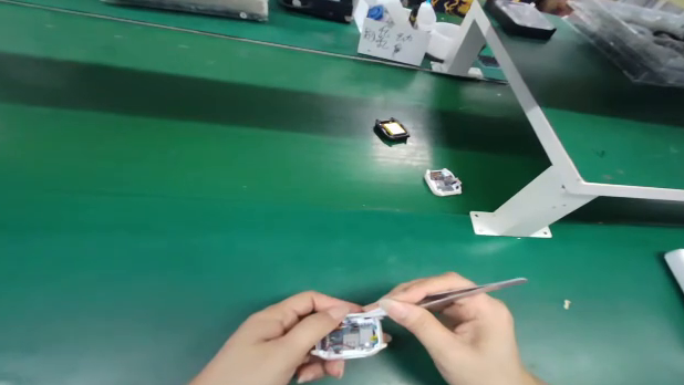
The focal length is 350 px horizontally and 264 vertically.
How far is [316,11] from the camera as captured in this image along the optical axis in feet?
2.211

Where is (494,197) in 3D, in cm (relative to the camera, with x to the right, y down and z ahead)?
(19.3, 0.9, 41.5)

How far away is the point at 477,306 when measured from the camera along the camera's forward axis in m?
0.220

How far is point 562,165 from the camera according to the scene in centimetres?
27.4

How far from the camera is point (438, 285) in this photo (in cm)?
23.2

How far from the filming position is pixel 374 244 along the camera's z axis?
1.162 feet

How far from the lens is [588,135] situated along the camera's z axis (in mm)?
298

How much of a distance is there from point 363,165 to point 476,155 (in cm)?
16.6

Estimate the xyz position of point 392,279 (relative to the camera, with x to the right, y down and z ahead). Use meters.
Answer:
(0.049, 0.111, 0.332)

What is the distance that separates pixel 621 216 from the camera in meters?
0.407

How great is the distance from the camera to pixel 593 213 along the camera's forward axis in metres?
0.405

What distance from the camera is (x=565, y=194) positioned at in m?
0.272

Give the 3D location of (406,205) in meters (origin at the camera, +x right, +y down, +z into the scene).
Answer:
(0.074, 0.019, 0.391)

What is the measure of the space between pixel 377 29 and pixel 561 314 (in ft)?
1.923

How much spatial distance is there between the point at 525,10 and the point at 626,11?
156mm
